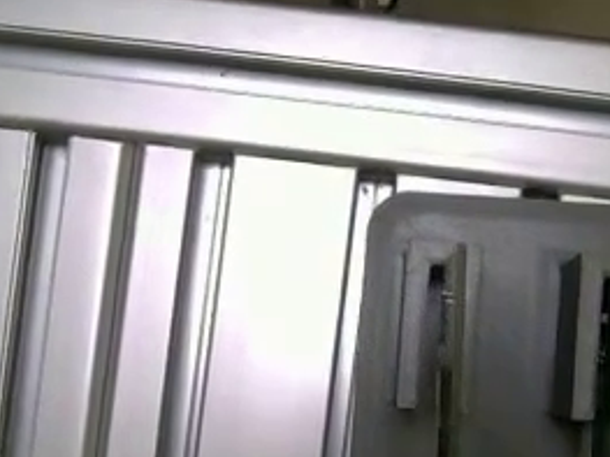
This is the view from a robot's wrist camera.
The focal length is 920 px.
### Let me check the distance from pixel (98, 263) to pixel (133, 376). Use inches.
1.1 inches

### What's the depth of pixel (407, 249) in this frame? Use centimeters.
21.0 centimeters

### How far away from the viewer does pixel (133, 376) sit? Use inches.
8.6 inches

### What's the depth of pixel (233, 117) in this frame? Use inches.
8.9 inches

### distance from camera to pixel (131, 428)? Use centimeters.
21.5 centimeters

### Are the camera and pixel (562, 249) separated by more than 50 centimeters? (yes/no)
No

